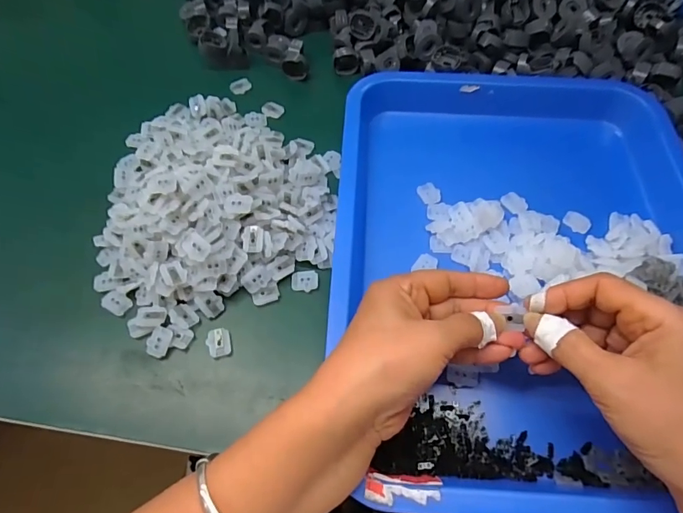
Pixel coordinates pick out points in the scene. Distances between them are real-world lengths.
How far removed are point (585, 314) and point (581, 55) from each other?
1.043 feet

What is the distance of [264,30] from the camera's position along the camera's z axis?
505mm

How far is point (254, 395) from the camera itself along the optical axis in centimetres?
31.6

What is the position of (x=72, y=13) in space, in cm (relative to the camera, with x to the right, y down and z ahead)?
(-37.2, -33.6, 60.8)

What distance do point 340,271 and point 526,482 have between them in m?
0.186

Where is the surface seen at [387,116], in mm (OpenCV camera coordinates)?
(47, -143, 452)

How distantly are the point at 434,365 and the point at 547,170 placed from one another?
0.339 m

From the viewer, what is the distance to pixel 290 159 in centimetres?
42.4

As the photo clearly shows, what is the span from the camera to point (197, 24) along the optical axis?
0.517m

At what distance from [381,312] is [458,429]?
112mm

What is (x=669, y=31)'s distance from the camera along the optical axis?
45.0 cm

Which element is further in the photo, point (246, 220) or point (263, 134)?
point (263, 134)

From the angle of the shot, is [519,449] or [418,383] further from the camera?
[519,449]

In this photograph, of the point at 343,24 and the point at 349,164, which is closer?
the point at 349,164

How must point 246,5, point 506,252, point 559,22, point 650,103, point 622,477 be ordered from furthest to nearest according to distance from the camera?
point 246,5, point 559,22, point 650,103, point 506,252, point 622,477

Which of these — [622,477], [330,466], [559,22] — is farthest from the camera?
[559,22]

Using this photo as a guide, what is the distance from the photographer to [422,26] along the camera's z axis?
464 mm

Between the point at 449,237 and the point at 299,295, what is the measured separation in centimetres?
13.3

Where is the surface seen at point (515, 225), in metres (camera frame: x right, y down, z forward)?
(0.148, -0.027, 0.374)

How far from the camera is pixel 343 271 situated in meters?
0.331

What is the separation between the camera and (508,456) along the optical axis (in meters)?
0.290

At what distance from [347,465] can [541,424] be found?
14.8 cm

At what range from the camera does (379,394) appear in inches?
8.89
